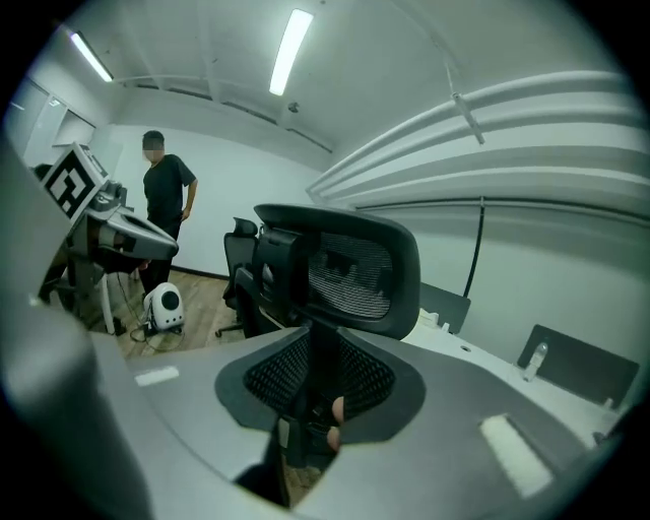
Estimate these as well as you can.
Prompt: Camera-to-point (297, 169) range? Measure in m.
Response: Along the camera's viewing axis, point (297, 169) is 2.48 m out.

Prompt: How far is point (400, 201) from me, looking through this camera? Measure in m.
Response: The depth at point (400, 201) is 1.53 m.

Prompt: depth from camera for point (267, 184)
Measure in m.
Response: The distance from the camera to point (267, 184) is 2.30 m.

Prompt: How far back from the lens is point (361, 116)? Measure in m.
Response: The depth of point (361, 116) is 1.74 m.

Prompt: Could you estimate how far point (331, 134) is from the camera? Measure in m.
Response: Along the camera's viewing axis, point (331, 134) is 2.35 m out.

